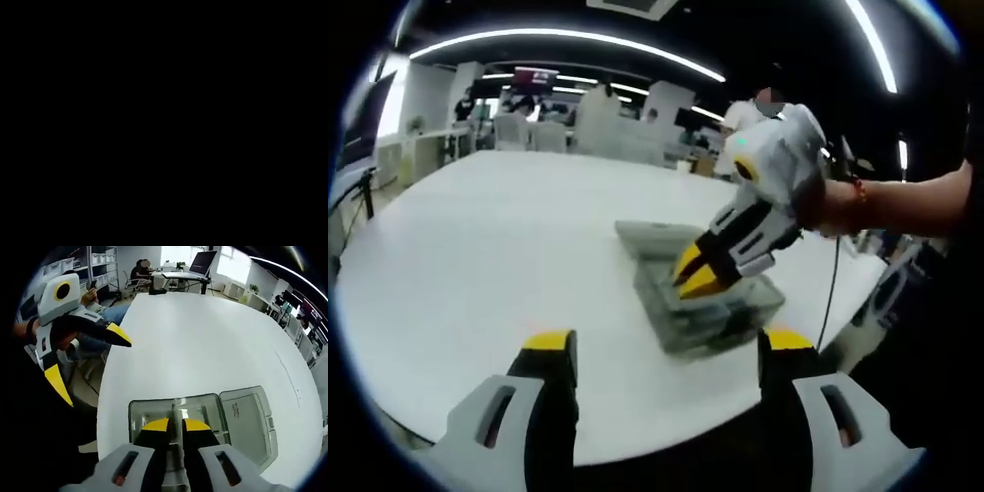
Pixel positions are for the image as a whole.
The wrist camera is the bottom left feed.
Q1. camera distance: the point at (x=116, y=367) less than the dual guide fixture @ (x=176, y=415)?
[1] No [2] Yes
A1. 1

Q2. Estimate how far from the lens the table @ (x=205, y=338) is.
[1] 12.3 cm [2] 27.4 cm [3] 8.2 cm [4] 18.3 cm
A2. 2

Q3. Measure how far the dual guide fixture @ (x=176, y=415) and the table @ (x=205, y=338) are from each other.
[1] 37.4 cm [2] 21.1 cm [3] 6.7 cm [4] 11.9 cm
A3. 2

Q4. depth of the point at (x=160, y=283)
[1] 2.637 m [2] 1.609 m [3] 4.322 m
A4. 2

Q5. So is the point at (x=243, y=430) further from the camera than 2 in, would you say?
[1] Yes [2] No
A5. 1

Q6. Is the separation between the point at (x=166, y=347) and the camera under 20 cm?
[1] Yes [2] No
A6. 2

